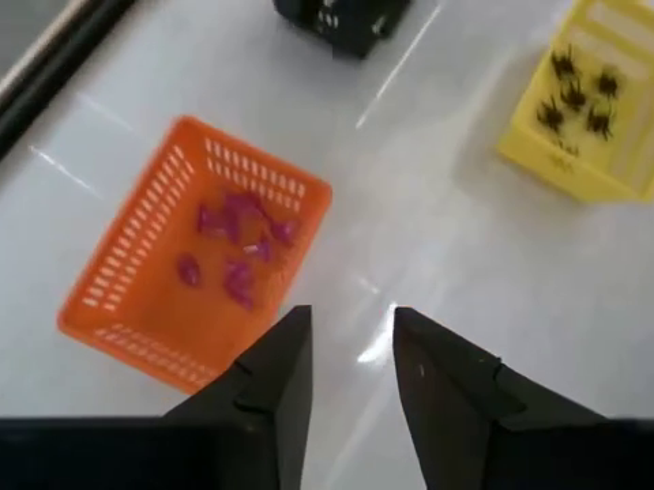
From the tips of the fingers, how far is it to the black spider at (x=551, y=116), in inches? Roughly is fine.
14in
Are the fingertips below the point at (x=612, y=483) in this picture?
No
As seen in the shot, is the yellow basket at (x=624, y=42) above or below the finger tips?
Above
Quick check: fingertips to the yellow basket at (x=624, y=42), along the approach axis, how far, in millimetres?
303mm
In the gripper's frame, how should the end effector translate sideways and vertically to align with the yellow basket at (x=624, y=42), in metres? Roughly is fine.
Right 0.25m, then up 0.09m
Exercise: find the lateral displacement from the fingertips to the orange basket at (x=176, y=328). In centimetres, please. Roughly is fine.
Left 11cm
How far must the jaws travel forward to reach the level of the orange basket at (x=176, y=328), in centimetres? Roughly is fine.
18cm
